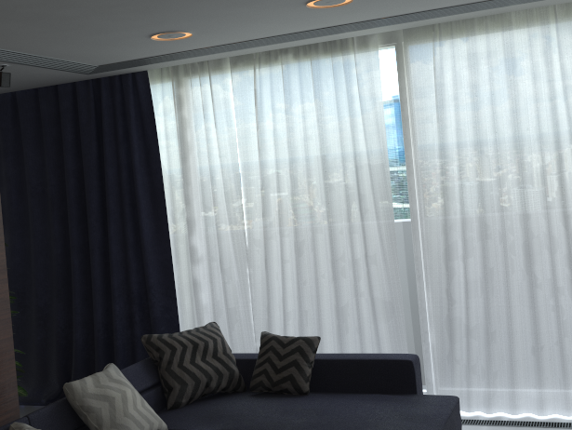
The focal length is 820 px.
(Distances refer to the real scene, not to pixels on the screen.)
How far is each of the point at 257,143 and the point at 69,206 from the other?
1622mm

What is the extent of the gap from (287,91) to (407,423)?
2470 millimetres

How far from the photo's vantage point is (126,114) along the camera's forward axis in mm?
6202

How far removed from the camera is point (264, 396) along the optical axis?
5.10 meters

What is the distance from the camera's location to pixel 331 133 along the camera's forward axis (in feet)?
18.9

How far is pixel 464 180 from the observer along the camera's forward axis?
5400mm

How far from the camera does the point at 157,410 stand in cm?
499

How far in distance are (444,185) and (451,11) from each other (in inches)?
44.1

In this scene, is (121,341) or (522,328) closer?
(522,328)

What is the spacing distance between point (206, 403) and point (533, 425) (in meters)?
2.00

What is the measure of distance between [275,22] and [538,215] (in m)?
2.06

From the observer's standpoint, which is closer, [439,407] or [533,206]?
[439,407]

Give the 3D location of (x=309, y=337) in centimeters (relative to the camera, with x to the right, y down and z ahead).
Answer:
(14, 76, 520)

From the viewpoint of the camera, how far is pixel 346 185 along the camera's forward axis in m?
5.71

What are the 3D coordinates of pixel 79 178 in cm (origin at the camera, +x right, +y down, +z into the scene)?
(-164, -29, 645)

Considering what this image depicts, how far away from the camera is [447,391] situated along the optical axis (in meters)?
5.53

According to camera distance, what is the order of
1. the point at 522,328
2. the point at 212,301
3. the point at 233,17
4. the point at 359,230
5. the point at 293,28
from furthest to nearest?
the point at 212,301 → the point at 359,230 → the point at 522,328 → the point at 293,28 → the point at 233,17

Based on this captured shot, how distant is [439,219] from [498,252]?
1.40 ft

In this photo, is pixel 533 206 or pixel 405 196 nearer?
pixel 533 206

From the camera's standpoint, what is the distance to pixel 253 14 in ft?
14.6

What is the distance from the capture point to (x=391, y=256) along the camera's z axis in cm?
566

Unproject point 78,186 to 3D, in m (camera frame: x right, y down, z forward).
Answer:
(-1.65, -0.23, 6.44)

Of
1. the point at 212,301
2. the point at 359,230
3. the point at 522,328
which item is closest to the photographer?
the point at 522,328
